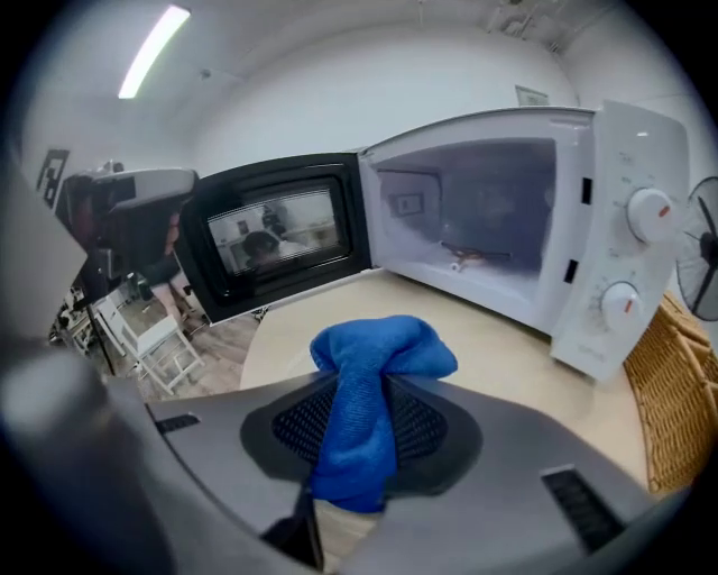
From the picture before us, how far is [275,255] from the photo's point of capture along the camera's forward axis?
282 millimetres

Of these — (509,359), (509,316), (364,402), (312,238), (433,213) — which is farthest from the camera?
(433,213)

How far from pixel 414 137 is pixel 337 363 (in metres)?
0.276

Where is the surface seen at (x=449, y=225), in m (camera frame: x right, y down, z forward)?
(0.253, -0.181, 0.440)

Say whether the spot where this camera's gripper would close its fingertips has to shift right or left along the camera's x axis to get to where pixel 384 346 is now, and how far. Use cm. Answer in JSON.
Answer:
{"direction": "right", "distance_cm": 2.1}

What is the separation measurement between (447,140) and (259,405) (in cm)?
28.2

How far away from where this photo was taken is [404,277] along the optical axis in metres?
0.342

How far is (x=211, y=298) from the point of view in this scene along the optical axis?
0.236 meters

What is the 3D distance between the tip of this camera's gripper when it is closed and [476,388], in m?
0.127

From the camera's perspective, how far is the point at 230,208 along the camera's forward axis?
21.6 cm

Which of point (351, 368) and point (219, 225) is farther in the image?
point (219, 225)

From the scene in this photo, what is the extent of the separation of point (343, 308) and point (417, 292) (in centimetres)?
13.2

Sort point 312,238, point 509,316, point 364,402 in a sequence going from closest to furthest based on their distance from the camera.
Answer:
point 364,402 < point 509,316 < point 312,238

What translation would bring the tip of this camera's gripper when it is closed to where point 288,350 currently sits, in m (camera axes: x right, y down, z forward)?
(-0.089, 0.030, 0.100)

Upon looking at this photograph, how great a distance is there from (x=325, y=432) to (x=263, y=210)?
0.307 meters

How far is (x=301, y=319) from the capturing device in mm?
267

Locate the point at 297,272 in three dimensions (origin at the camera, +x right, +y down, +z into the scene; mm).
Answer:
(-119, -29, 304)

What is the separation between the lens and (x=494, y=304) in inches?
7.56

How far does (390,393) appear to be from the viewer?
9.4 cm

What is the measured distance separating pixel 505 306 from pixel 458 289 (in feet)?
0.234

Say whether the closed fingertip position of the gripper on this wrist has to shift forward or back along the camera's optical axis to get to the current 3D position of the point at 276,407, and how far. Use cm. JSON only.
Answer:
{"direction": "back", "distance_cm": 5.0}

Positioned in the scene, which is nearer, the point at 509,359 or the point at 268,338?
the point at 509,359

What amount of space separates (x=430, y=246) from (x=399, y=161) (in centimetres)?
21.2

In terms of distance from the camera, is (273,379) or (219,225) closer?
(273,379)

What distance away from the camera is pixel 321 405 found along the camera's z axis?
0.082m

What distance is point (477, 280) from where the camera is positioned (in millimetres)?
216

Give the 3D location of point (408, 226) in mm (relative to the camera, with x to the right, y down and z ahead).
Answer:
(117, -152, 397)
